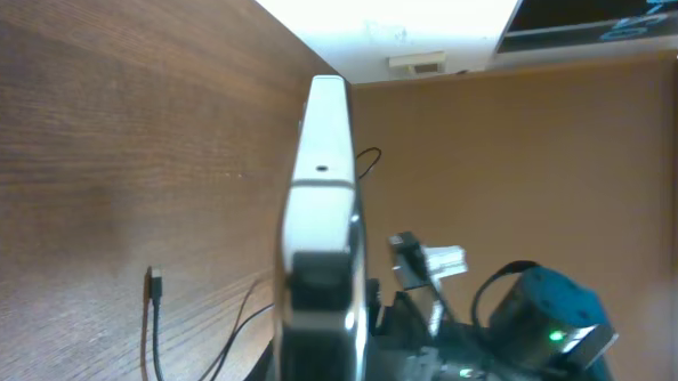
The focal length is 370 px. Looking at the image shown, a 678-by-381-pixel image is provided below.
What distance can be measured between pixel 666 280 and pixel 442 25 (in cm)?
80.9

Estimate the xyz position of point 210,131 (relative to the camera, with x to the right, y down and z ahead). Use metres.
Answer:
(-0.149, -0.068, 0.426)

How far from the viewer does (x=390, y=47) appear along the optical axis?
76.0 cm

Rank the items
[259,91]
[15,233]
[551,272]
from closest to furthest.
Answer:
[15,233] < [551,272] < [259,91]

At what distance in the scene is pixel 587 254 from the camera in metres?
0.93

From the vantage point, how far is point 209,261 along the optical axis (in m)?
0.42

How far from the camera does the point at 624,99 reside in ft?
3.06

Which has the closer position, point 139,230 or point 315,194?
point 315,194

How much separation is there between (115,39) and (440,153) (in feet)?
2.85

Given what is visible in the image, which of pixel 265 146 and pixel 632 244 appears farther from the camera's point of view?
pixel 632 244

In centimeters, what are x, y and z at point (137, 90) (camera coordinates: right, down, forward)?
(-17.9, -8.9, 32.3)

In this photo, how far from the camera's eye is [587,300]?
0.29 metres

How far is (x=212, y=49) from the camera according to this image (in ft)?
1.41

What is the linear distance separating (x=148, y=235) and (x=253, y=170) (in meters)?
0.21

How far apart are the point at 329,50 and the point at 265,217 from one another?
1.318 ft

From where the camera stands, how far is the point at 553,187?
0.95 metres

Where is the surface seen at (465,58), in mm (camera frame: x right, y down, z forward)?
(293, -307, 872)

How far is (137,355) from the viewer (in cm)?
31.7

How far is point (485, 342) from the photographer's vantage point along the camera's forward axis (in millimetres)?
318

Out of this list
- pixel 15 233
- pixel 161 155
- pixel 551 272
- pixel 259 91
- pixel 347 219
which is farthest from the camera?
pixel 259 91

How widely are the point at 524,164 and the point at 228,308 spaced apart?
32.95 inches

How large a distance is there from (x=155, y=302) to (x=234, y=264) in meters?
0.14

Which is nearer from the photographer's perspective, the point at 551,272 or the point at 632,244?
the point at 551,272
